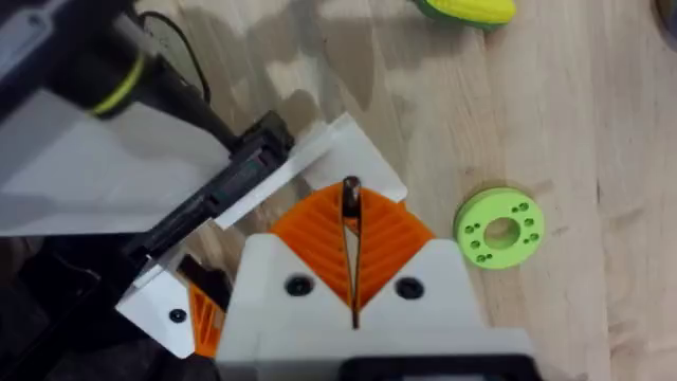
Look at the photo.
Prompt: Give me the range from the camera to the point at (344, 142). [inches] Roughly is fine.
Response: 8

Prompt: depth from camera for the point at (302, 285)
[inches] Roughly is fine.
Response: 5

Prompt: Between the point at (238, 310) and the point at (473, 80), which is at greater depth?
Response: point at (473, 80)

